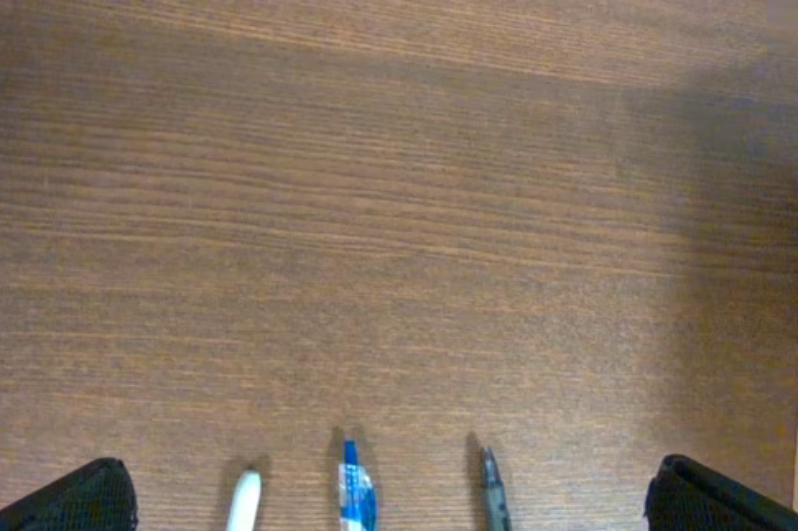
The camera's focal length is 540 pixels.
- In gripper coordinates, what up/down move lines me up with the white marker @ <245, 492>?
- 10.5 cm down.
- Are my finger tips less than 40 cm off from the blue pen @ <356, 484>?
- Yes.
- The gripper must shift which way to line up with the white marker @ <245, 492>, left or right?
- Left.
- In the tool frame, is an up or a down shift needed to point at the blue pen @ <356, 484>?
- Down.
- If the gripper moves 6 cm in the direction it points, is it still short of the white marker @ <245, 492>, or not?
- Yes.
